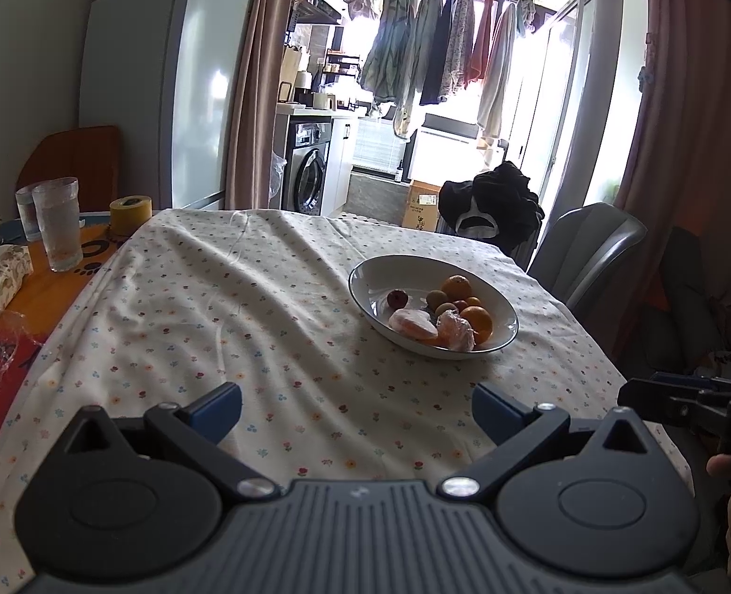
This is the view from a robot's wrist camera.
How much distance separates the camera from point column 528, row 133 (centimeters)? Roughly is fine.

200 centimeters

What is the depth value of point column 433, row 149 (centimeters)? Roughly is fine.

272 centimeters

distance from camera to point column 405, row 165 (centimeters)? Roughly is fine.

283 centimeters

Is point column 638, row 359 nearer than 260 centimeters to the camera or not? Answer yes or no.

yes

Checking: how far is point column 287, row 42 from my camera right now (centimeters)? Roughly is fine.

145 centimeters

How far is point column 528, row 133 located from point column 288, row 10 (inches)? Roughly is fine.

67 inches

